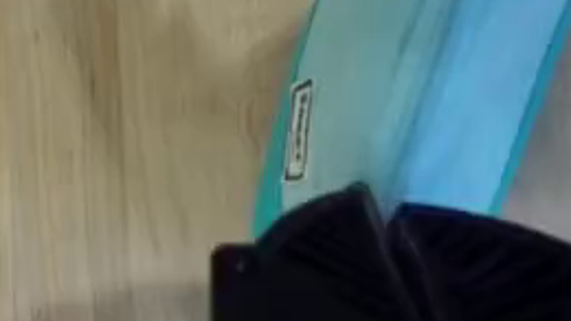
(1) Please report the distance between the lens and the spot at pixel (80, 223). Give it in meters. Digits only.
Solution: 0.300
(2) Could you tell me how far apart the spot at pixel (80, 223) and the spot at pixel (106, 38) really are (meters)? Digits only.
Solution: 0.076
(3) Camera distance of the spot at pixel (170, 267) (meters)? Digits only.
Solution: 0.295
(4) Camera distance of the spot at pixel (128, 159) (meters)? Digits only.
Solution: 0.306
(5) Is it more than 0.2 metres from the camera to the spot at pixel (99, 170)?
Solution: Yep.
